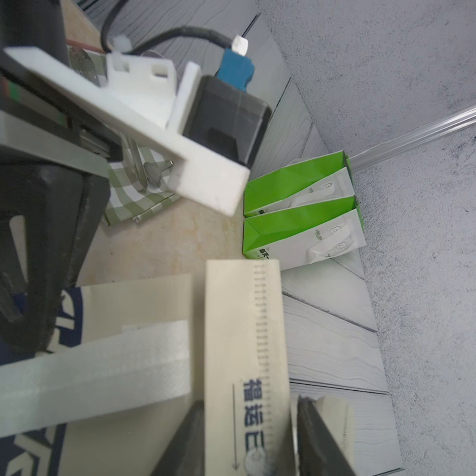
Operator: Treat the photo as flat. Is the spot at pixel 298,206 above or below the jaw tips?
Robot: Above.
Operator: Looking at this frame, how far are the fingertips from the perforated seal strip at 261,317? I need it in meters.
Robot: 0.030 meters.
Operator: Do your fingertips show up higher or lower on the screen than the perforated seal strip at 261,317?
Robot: Lower.
